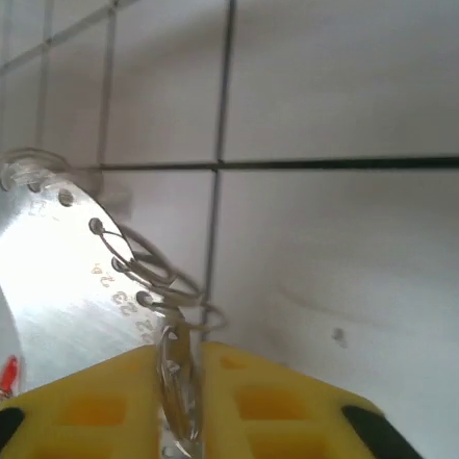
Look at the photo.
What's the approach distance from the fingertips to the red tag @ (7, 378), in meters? 0.184 meters
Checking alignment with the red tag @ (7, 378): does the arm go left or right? Left
